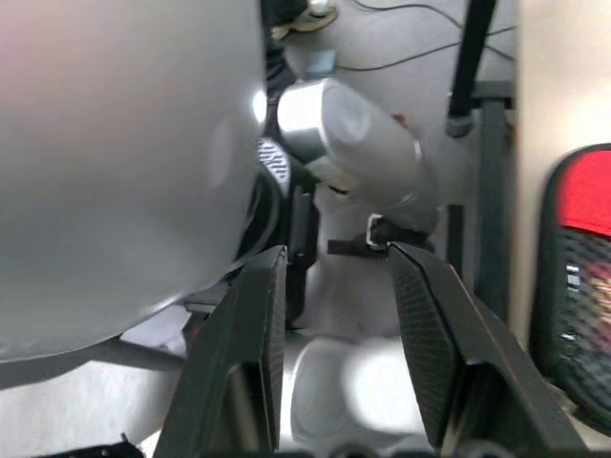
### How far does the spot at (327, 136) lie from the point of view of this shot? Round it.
34 centimeters

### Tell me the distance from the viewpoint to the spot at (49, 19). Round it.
8 centimeters

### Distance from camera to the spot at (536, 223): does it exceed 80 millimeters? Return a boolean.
true

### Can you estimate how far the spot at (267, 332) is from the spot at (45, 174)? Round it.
6 centimeters

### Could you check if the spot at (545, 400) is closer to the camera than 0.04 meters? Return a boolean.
false

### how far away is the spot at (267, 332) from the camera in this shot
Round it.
7 centimeters

